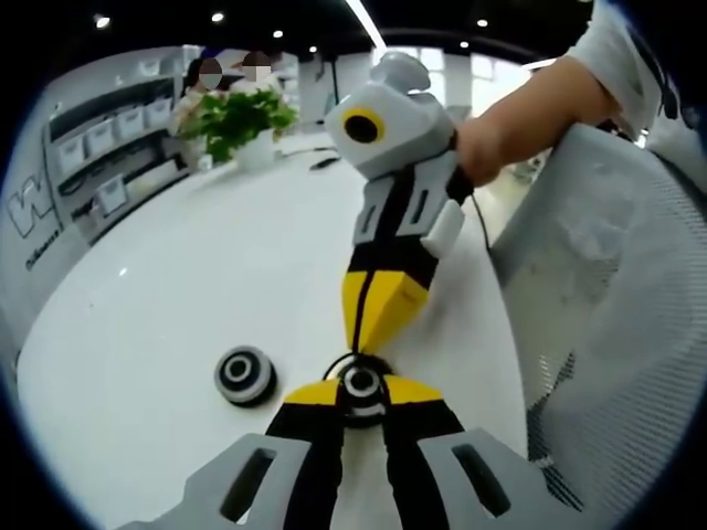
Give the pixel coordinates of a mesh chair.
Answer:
(597, 299)

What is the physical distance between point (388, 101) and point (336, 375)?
16.6 centimetres

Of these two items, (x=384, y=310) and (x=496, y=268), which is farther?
(x=496, y=268)

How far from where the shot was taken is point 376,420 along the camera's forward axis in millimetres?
111

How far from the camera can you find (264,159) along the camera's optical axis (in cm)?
66.3

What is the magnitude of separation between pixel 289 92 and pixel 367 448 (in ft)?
15.367

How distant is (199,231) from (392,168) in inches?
13.99

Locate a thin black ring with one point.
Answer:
[335,362]

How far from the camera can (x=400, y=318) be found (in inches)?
4.76

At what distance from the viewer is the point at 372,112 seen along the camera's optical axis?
0.118 meters

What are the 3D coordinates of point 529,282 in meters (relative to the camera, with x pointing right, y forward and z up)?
(0.173, 0.193, -0.010)

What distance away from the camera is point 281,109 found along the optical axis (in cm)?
57.5

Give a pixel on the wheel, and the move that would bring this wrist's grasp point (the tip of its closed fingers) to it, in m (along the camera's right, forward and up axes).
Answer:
(361, 382), offset (-0.002, 0.007, -0.004)

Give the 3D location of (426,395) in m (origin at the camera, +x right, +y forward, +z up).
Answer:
(0.028, 0.086, -0.052)

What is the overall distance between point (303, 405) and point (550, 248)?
0.791 feet

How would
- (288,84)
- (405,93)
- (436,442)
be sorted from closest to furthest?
(436,442), (405,93), (288,84)

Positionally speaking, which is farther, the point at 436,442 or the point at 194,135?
the point at 194,135

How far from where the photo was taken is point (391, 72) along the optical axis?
11.0cm

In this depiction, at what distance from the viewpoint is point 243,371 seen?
0.417ft

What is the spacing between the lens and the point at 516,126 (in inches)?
6.24
